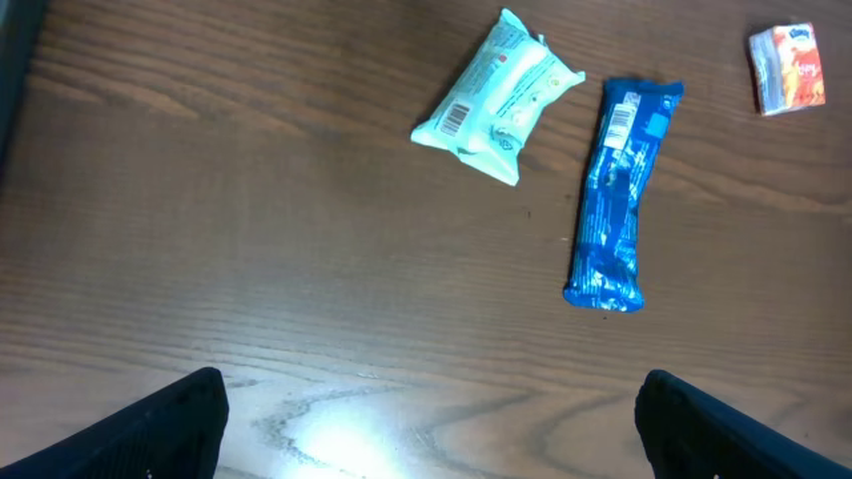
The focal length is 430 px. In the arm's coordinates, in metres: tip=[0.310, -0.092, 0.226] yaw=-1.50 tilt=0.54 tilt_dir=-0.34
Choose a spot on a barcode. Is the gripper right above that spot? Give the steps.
Barcode: at (459, 111)
Where the gripper would land: (354, 294)
Error right in the image: about 0.070 m
Error up in the image: about 0.134 m
Image right, in the arm's axes = (cos(yaw), sin(yaw)) = (cos(-1.50), sin(-1.50)) = (0.071, -0.997)
Image up, in the arm's axes = (-sin(yaw), cos(yaw)) = (0.997, 0.071)
Move = error right * image right + error up * image up = 0.070 * (0.071, -0.997) + 0.134 * (0.997, 0.071) = (0.139, -0.060) m
Goal = tip + move = (0.310, -0.092) + (0.139, -0.060) = (0.449, -0.152) m
Distance to move = sqrt(0.139^2 + (-0.060)^2) = 0.151 m
Lined up (within 0.02 m)? 0.151 >= 0.02, so no
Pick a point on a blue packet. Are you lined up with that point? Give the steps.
Blue packet: at (640, 101)
Where the gripper would land: (354, 294)
Error right in the image: about 0.220 m
Error up in the image: about 0.155 m
Image right, in the arm's axes = (cos(yaw), sin(yaw)) = (cos(-1.50), sin(-1.50)) = (0.071, -0.997)
Image up, in the arm's axes = (-sin(yaw), cos(yaw)) = (0.997, 0.071)
Move = error right * image right + error up * image up = 0.220 * (0.071, -0.997) + 0.155 * (0.997, 0.071) = (0.170, -0.208) m
Goal = tip + move = (0.310, -0.092) + (0.170, -0.208) = (0.480, -0.300) m
Distance to move = sqrt(0.170^2 + (-0.208)^2) = 0.269 m
Lined up (within 0.02 m)? 0.269 >= 0.02, so no
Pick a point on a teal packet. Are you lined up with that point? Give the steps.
Teal packet: at (515, 77)
Where the gripper would land: (354, 294)
Error right in the image: about 0.111 m
Error up in the image: about 0.162 m
Image right, in the arm's axes = (cos(yaw), sin(yaw)) = (cos(-1.50), sin(-1.50)) = (0.071, -0.997)
Image up, in the arm's axes = (-sin(yaw), cos(yaw)) = (0.997, 0.071)
Move = error right * image right + error up * image up = 0.111 * (0.071, -0.997) + 0.162 * (0.997, 0.071) = (0.169, -0.099) m
Goal = tip + move = (0.310, -0.092) + (0.169, -0.099) = (0.479, -0.191) m
Distance to move = sqrt(0.169^2 + (-0.099)^2) = 0.196 m
Lined up (within 0.02 m)? 0.196 >= 0.02, so no
